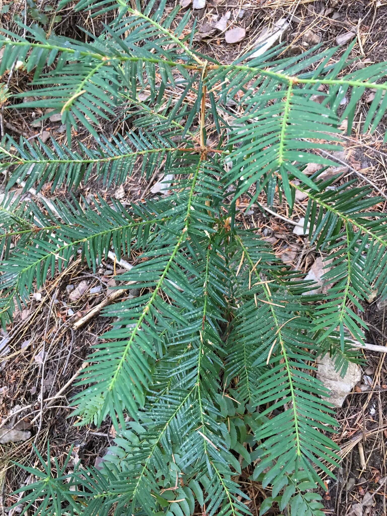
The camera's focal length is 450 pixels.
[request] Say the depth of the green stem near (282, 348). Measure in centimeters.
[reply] Maybe 46.3 cm.
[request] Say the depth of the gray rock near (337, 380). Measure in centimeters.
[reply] Maybe 67.0 cm.
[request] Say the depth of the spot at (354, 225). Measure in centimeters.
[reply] Maybe 45.9 cm.
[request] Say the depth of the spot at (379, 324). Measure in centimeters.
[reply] Maybe 67.8 cm.
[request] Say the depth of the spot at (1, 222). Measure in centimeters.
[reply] Maybe 52.1 cm.
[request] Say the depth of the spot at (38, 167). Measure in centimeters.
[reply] Maybe 48.5 cm.
